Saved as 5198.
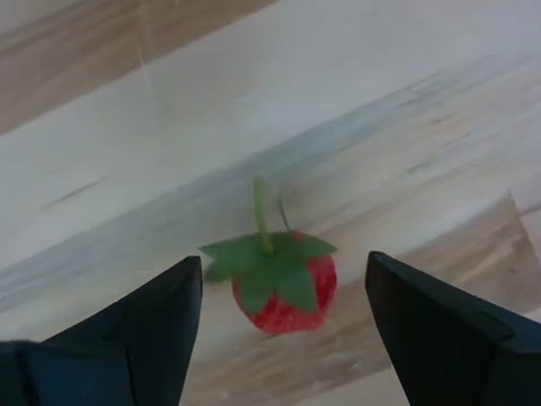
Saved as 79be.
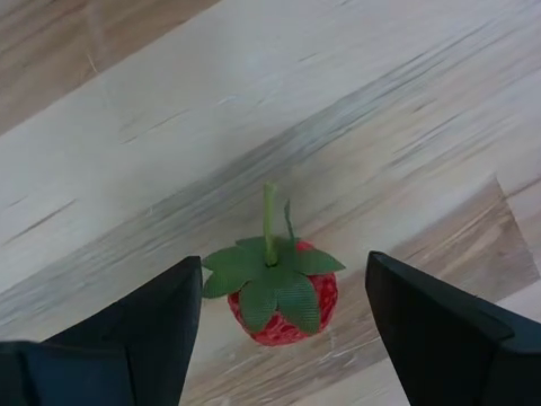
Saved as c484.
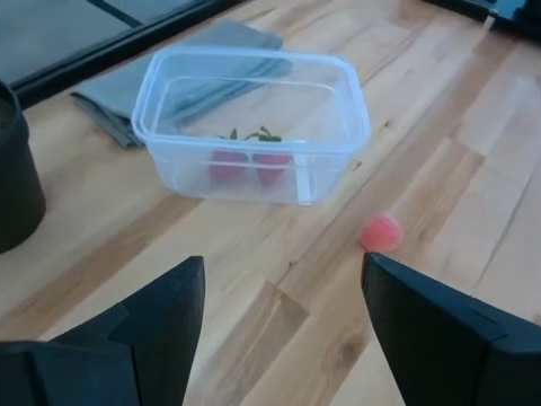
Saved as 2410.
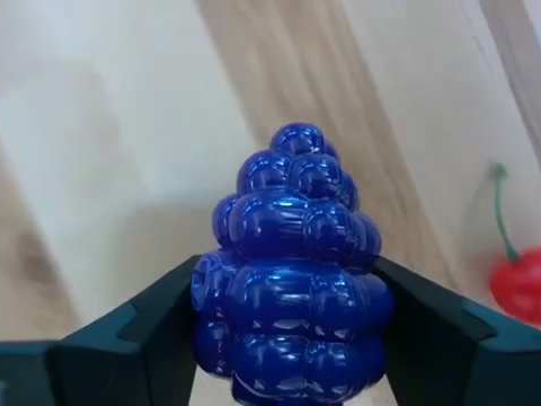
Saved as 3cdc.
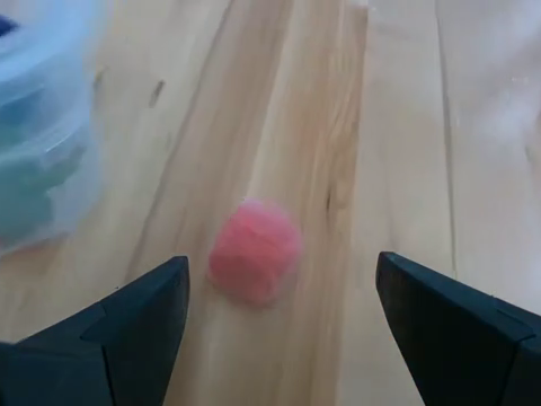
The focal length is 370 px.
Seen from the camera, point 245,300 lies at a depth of 5 inches.
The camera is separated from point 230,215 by 6 inches.
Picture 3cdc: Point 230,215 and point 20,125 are 3 inches apart.
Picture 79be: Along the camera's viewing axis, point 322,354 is 5 inches out.
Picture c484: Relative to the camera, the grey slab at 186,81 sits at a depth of 13 inches.
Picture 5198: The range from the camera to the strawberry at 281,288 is 4 inches.
